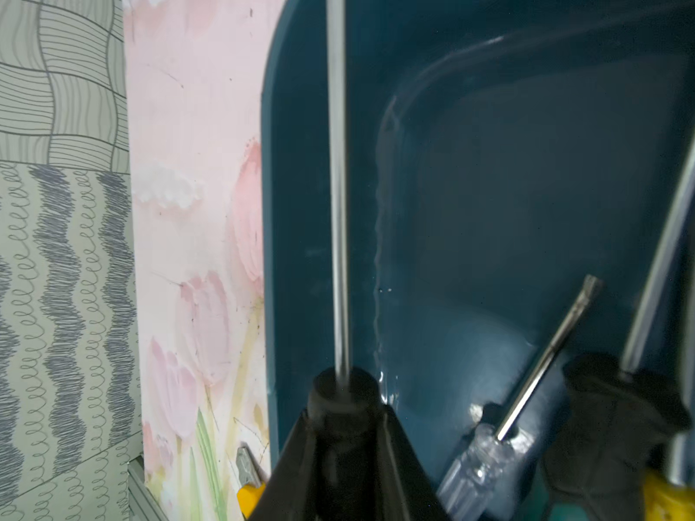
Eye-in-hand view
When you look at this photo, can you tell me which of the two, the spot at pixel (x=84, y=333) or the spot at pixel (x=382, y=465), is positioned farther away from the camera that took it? The spot at pixel (x=84, y=333)
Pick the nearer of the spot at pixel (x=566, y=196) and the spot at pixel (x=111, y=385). The spot at pixel (x=566, y=196)
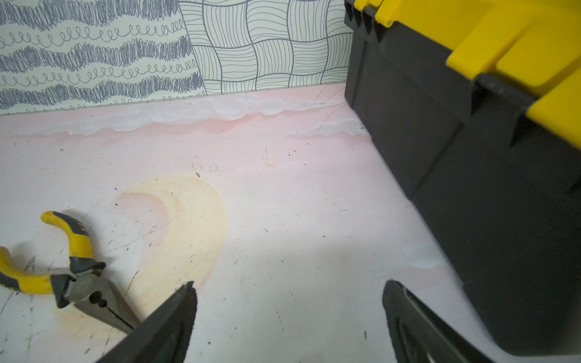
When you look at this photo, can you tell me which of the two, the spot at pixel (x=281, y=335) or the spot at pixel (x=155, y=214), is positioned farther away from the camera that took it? The spot at pixel (x=155, y=214)
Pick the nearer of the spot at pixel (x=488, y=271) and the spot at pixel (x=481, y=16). The spot at pixel (x=481, y=16)
